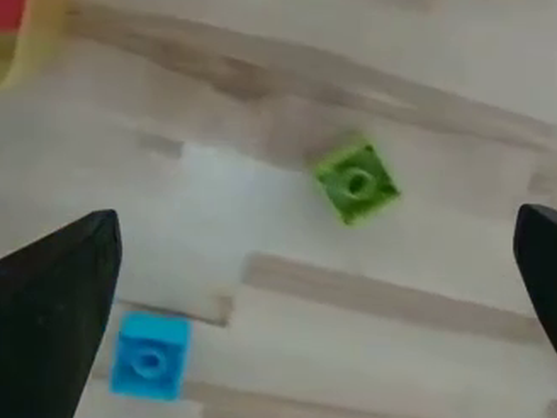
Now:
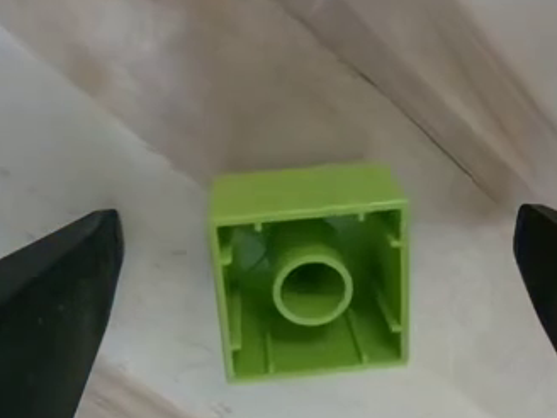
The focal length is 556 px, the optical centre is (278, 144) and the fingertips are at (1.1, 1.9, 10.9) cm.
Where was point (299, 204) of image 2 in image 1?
[349, 147]
